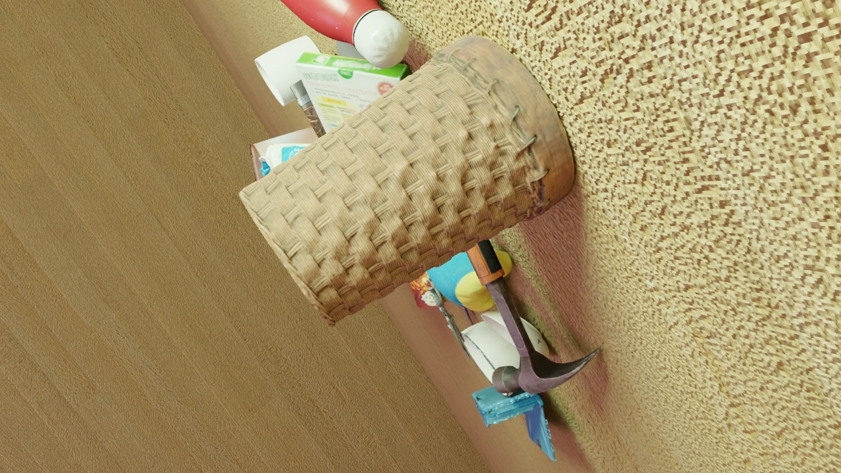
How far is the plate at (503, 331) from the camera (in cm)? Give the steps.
Edges: (481, 314), (549, 355)
Real span across the line of sight ≈ 10.3 cm
Span in the image = √((549 - 481)² + (355 - 314)²) = 79 px
Focal length ≈ 600 px
Distance = focal length · real span / span in the image = 600 · 10.3 / 79 = 78.2 cm
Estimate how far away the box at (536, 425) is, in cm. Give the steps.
Edges: (472, 394), (551, 436)
Real span across the line of sight ≈ 14.6 cm
Span in the image = √((551 - 472)² + (436 - 394)²) = 89 px
Distance = focal length · real span / span in the image = 600 · 14.6 / 89 = 98.4 cm
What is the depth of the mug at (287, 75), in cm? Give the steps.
Edges: (266, 84), (320, 52)
Real span across the line of sight ≈ 10.0 cm
Span in the image = √((320 - 266)² + (84 - 52)²) = 63 px
Distance = focal length · real span / span in the image = 600 · 10.0 / 63 = 95.2 cm
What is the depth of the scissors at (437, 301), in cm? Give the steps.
Edges: (427, 290), (470, 355)
Real span across the line of sight ≈ 10.8 cm
Span in the image = √((470 - 427)² + (355 - 290)²) = 78 px
Distance = focal length · real span / span in the image = 600 · 10.8 / 78 = 83.1 cm
